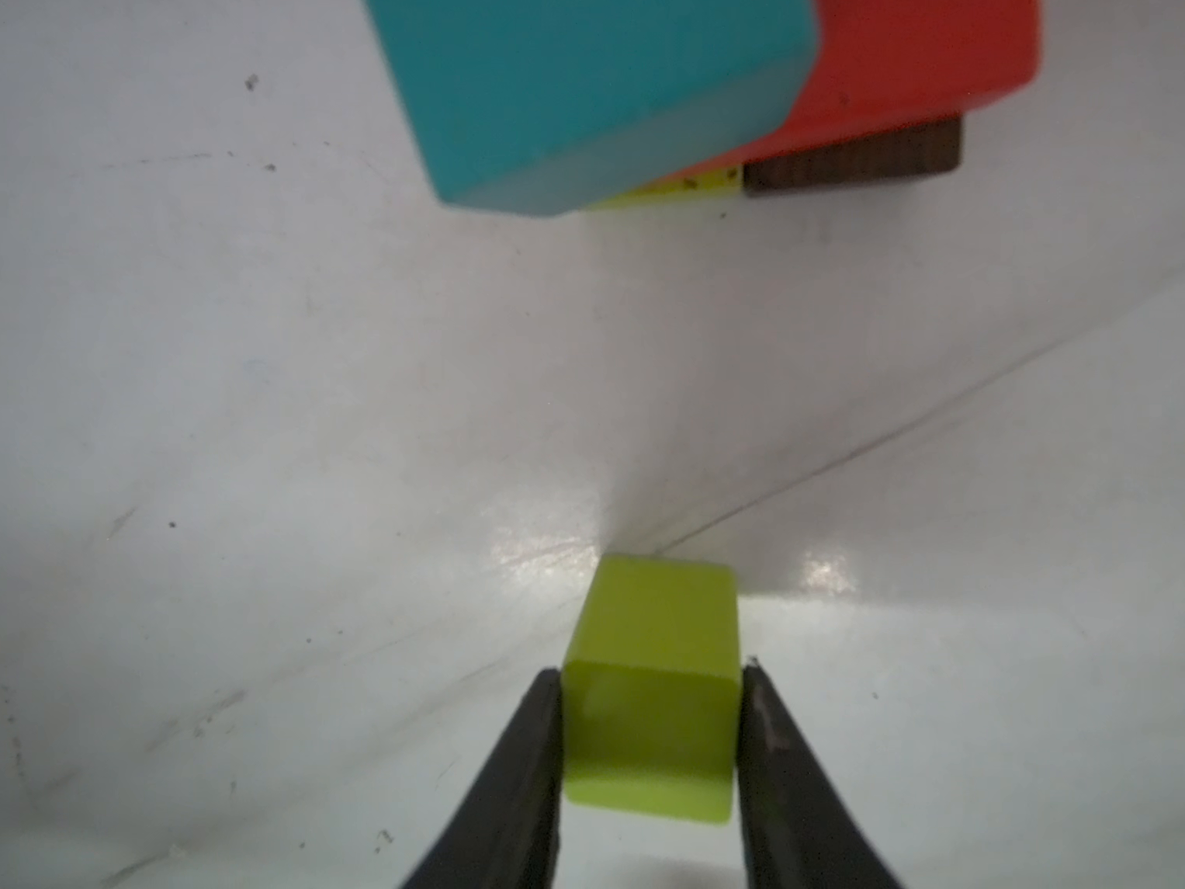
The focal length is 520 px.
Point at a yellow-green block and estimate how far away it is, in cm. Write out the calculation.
Location: (652, 670)
Opposite edges: (562, 680), (740, 695)
Apparent span = √((740 - 562)² + (695 - 680)²) = 179 px
True span ≈ 2.9 cm
Distance = focal length × true span / apparent span = 520 × 2.9 / 179 = 8.4 cm
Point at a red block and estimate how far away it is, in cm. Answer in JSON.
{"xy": [926, 23], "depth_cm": 5.6}
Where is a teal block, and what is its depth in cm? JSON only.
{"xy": [580, 75], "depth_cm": 3.6}
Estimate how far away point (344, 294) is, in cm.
10.6
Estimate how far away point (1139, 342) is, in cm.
9.0
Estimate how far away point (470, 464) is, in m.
0.113
